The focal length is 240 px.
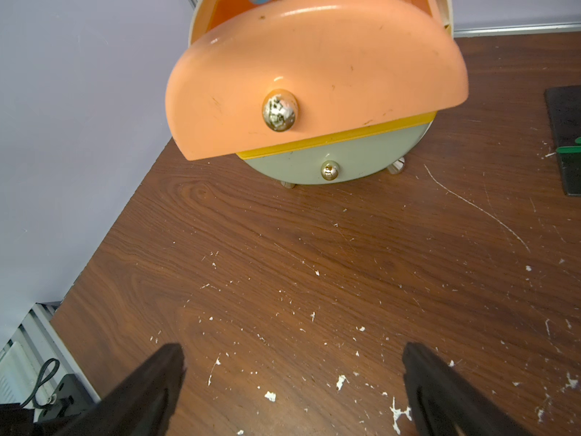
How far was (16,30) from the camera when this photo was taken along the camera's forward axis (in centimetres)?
36.9

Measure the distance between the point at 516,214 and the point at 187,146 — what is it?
348mm

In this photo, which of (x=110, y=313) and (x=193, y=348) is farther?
(x=110, y=313)

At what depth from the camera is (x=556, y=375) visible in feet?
0.720

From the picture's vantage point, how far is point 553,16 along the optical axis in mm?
360

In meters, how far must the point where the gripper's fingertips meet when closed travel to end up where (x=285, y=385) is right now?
0.226

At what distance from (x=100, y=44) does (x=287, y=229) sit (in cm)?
50.4

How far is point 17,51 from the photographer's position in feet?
1.231

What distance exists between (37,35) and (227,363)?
1.891ft

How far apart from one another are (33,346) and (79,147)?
0.365 m

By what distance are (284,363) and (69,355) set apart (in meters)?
0.399

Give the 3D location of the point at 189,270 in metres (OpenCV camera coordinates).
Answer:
(-0.167, 0.081, 0.396)

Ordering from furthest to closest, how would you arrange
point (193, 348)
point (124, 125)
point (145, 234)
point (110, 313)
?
point (124, 125) → point (145, 234) → point (110, 313) → point (193, 348)

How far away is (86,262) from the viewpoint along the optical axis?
1.739 feet

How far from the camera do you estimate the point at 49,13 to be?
0.394 m

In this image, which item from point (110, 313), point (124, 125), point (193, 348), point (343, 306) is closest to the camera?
point (343, 306)

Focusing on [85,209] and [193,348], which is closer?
[193,348]

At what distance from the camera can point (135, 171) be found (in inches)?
22.44

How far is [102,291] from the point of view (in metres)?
0.442

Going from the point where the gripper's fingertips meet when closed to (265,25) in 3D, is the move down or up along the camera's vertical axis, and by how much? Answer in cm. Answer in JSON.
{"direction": "up", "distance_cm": 14.2}

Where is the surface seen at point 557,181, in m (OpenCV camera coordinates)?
(0.295, -0.038, 0.282)

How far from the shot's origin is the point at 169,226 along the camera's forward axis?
0.456 meters

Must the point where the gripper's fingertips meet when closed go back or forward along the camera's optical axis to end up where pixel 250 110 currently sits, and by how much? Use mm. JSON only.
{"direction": "forward", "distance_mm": 67}

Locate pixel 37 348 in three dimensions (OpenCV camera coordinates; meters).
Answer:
(-0.474, 0.228, 0.434)

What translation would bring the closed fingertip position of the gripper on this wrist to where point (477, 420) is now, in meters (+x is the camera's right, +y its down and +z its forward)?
(0.050, -0.004, -0.033)

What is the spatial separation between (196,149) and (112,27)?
495mm
